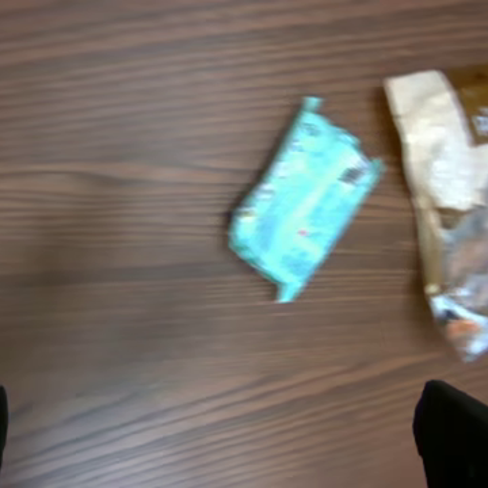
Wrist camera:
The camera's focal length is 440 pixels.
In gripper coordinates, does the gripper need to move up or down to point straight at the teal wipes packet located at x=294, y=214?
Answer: Down.
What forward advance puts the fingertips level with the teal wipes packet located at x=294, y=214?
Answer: 21.0 cm.
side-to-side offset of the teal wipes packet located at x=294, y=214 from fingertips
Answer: 6.0 cm to the right.
